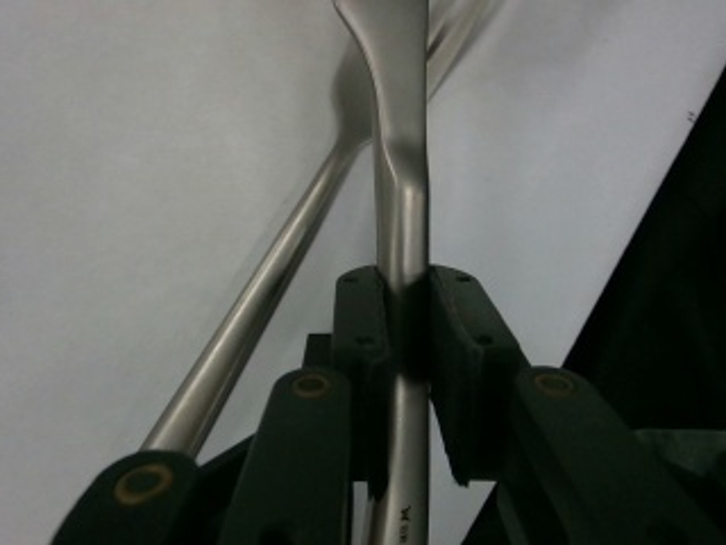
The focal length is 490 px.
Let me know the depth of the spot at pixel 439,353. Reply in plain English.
Somewhere near 8 cm.
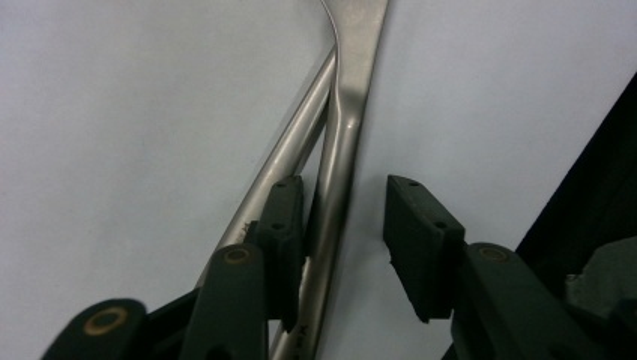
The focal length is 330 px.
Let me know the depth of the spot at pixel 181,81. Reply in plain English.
Somewhere near 11 cm.
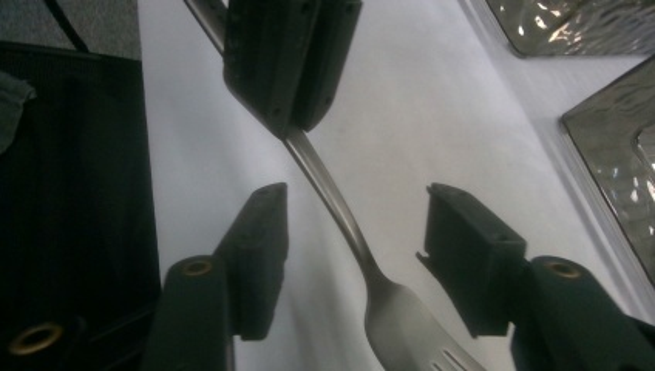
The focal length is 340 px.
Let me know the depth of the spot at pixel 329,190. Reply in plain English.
Somewhere near 11 cm.
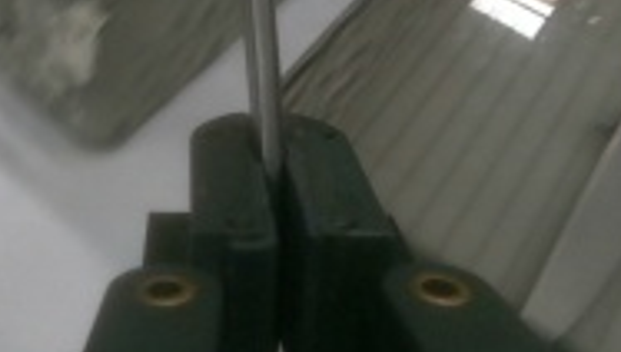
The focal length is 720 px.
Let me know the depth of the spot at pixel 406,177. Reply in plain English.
Somewhere near 25 cm.
